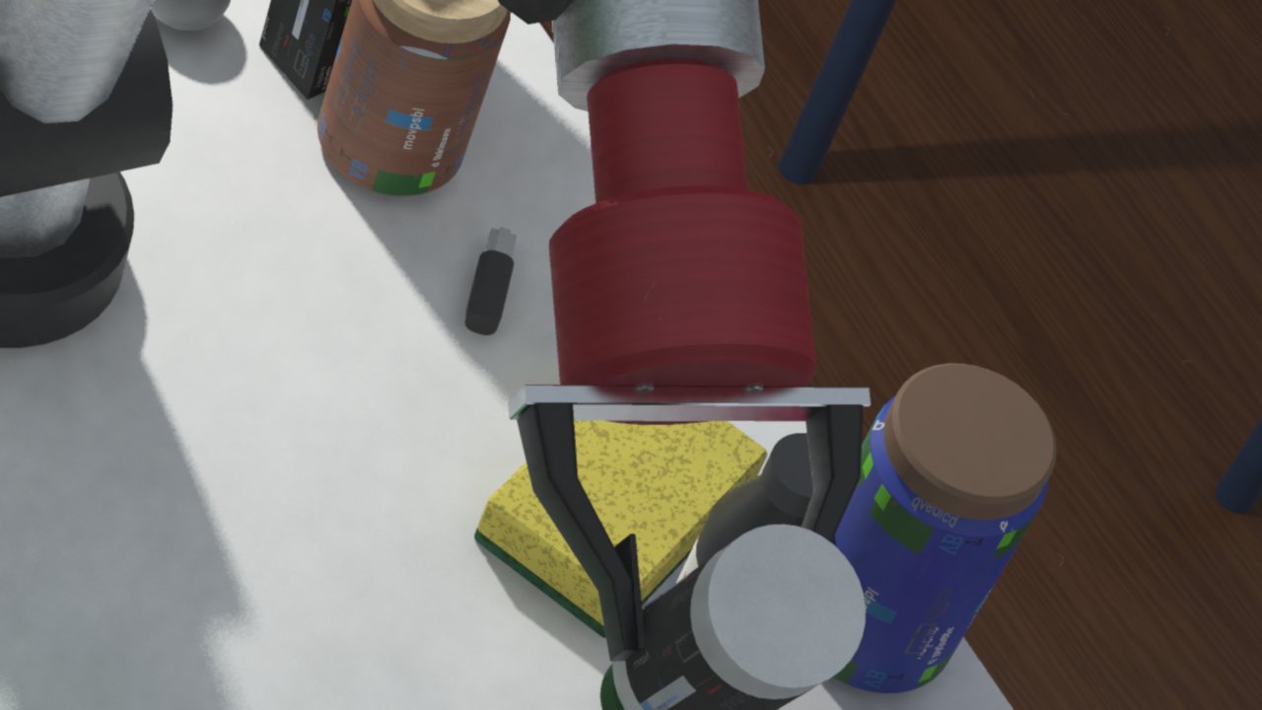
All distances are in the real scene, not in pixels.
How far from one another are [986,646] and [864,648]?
0.901 m

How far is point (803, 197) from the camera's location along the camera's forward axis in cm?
259.0

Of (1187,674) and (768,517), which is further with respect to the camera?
(1187,674)

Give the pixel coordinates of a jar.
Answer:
(939, 516)

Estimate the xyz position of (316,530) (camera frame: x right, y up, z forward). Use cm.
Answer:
(-12.8, -7.1, 151.0)

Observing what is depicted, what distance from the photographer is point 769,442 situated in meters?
1.599

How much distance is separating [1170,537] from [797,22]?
1.588ft

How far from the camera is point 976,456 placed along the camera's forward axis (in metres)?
1.437

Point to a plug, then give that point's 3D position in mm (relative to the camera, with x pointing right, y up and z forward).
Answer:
(491, 283), at (-60, 31, 1595)

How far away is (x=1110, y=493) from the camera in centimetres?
249.7

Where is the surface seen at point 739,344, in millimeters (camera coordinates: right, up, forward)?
(31, 3, 1061)

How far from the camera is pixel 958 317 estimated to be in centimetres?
255.9

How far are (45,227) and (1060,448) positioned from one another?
114.5 cm

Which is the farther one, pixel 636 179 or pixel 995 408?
pixel 995 408

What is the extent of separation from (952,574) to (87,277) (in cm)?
37.2

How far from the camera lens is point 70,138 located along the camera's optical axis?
56.98 inches

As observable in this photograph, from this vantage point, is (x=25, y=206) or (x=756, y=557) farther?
(x=25, y=206)

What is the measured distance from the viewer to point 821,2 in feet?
8.902

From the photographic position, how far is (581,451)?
153.3 cm
